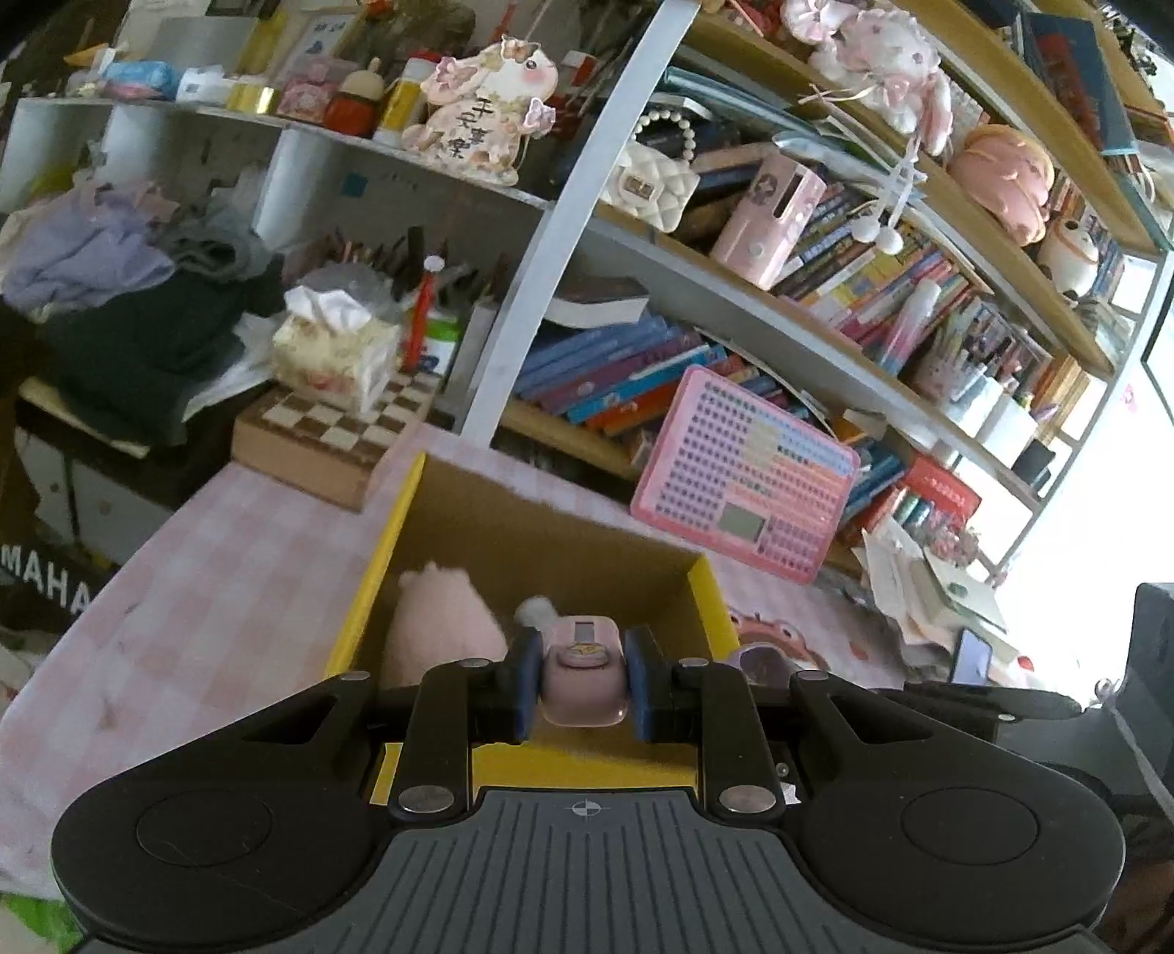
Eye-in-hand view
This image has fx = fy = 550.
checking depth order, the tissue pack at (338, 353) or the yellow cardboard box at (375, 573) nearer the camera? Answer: yellow cardboard box
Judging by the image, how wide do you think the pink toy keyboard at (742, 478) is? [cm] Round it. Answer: 22
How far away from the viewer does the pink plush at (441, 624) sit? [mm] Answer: 318
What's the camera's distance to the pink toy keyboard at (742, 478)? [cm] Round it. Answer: 74
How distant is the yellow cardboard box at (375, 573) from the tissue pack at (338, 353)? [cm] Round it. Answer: 31
